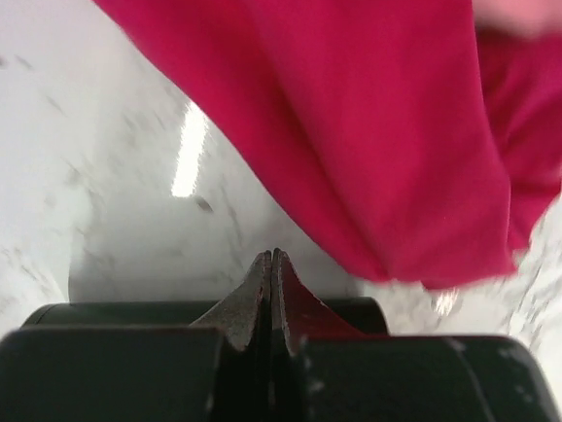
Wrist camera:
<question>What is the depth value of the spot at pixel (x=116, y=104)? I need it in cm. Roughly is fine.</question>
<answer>around 19 cm</answer>
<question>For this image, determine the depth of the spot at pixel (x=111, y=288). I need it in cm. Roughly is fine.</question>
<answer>around 23 cm</answer>
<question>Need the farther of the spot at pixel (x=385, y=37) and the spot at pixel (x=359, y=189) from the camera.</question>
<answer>the spot at pixel (x=359, y=189)</answer>
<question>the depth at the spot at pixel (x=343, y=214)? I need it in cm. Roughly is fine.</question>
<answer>around 16 cm</answer>
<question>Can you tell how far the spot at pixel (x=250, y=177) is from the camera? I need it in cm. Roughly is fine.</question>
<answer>around 21 cm</answer>
